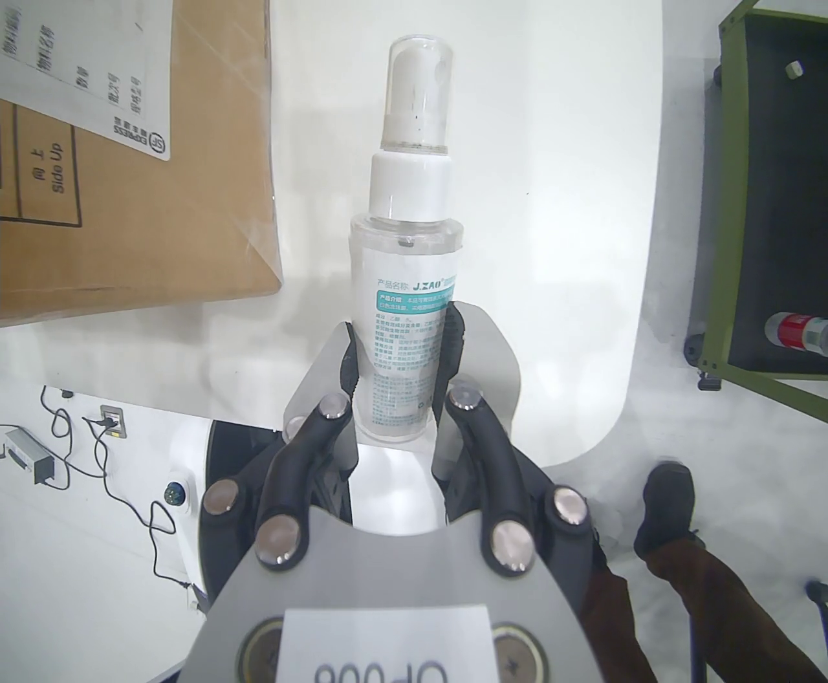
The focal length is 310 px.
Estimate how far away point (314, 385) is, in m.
0.097
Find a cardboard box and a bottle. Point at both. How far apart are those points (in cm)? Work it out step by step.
Cardboard box: at (136, 231), depth: about 10.6 cm
Bottle: at (406, 242), depth: about 9.7 cm
Gap across the image: about 9.5 cm
Depth gap = 10.6 - 9.7 = 0.9 cm
Straight-line distance = sqrt(gap across the image^2 + depth gap^2) = sqrt(9.5^2 + 0.9^2) = 9.5 cm
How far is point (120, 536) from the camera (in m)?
1.161
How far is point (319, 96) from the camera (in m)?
0.176
